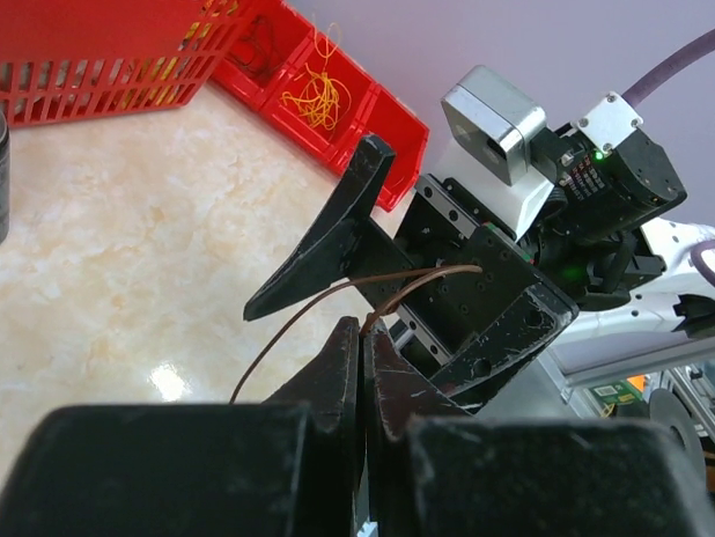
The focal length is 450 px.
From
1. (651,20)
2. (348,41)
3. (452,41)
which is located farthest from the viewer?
(348,41)

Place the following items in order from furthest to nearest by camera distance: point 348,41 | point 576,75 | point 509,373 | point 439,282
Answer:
point 348,41, point 576,75, point 439,282, point 509,373

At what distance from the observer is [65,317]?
408mm

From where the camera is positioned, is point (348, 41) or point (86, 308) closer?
point (86, 308)

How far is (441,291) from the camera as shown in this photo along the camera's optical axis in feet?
0.80

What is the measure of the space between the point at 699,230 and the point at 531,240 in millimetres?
211

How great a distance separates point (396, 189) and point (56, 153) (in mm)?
445

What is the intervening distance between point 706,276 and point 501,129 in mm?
292

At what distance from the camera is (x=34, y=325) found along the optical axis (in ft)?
1.28

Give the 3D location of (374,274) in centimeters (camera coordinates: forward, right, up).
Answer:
(28.0, 1.0, -0.4)

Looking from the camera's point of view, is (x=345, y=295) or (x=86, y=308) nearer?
(x=86, y=308)

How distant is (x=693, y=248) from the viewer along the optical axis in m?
0.36

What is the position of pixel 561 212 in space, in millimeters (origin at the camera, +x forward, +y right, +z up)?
(256, 117, 32)

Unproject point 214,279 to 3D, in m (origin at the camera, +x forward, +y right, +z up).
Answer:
(0.512, -0.161, -0.012)

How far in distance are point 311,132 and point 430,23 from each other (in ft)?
0.93

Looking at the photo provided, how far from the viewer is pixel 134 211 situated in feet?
1.60

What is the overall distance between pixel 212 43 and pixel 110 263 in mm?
253

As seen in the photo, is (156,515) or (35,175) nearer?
(156,515)

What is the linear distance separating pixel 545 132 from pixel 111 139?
487 mm

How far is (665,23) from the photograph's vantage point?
22.29 inches

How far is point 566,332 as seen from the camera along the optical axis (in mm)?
491

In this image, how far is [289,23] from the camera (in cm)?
68.7

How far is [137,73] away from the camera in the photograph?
1.501ft
